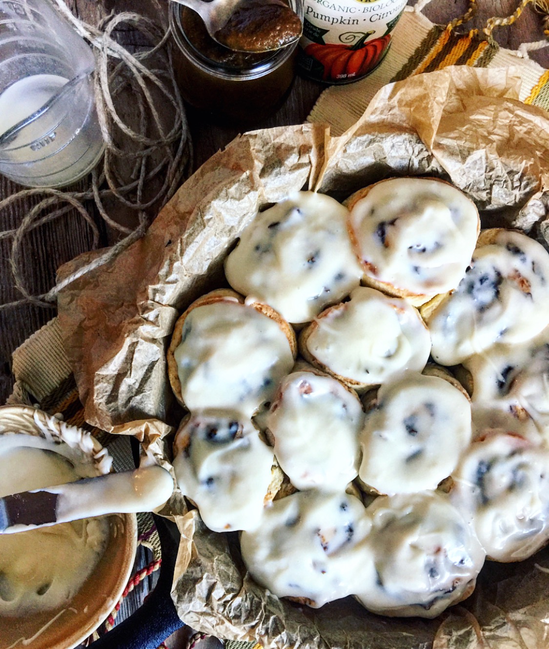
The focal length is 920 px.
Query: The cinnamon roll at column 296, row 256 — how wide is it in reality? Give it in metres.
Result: 0.07m.
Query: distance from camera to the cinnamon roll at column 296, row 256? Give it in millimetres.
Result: 496mm.
